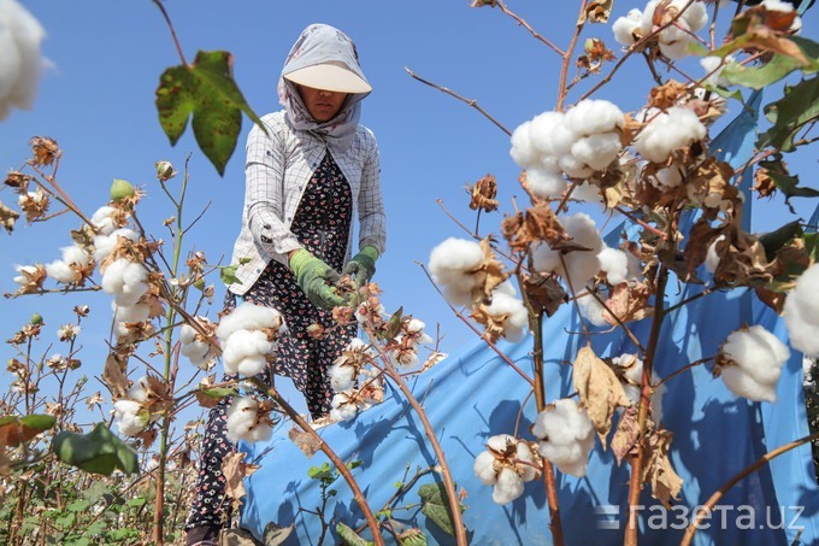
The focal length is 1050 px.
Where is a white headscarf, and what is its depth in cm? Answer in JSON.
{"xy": [311, 56], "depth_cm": 258.3}
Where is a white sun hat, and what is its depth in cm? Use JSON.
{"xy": [330, 77], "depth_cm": 256.7}
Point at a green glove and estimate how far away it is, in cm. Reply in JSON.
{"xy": [316, 279], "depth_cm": 232.8}
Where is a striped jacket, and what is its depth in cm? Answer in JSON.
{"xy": [287, 186], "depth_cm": 262.1}
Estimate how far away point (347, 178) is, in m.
2.710
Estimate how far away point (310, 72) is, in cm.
255.7
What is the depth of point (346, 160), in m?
2.723
